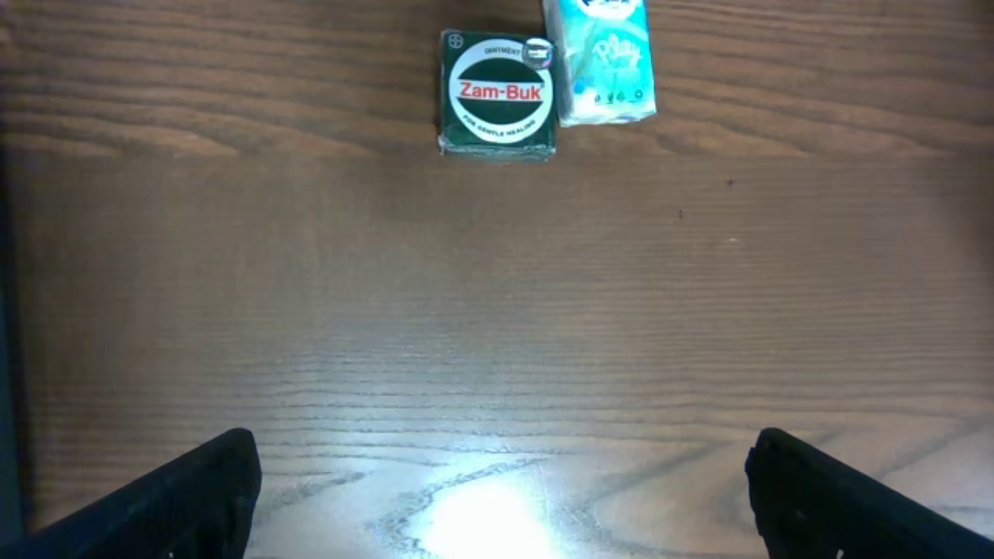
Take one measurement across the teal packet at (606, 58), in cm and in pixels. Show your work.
True size ≈ 5.2 cm
Edge pixels: (556, 64), (651, 54)
Size in the image = √((651 - 556)² + (64 - 54)²) = 96 px
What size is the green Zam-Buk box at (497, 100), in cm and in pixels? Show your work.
True size ≈ 6.5 cm
Edge pixels: (497, 157), (499, 34)
Size in the image = √((499 - 497)² + (157 - 34)²) = 123 px
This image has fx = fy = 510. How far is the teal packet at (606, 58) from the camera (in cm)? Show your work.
Distance from the camera = focal length · true size / size in the image = 510 · 5.2 / 96 = 27.6 cm
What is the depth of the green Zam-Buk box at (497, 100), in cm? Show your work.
Distance from the camera = focal length · true size / size in the image = 510 · 6.5 / 123 = 27.0 cm
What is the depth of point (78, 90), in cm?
26.7
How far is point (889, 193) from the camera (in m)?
0.33
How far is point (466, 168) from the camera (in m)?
0.29
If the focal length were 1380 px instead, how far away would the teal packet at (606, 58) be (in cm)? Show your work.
Distance from the camera = focal length · true size / size in the image = 1380 · 5.2 / 96 = 74.8 cm
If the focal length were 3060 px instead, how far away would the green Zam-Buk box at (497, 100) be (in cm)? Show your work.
Distance from the camera = focal length · true size / size in the image = 3060 · 6.5 / 123 = 161.7 cm
